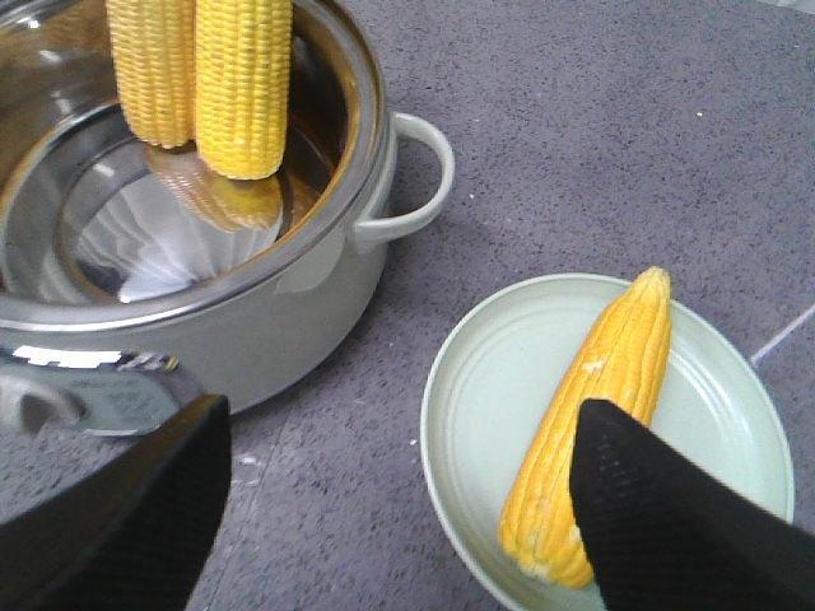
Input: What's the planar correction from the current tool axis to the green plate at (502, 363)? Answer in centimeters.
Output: right: 5.8 cm, down: 10.8 cm
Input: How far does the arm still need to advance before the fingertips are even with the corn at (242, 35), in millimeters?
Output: 235 mm
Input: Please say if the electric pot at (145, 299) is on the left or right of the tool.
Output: left
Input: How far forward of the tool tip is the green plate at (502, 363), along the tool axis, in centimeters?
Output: 23.3 cm
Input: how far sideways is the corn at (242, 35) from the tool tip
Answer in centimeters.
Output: left: 8.0 cm
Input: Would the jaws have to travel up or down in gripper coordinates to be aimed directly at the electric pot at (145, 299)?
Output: down
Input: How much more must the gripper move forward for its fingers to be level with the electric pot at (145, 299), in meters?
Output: 0.132 m
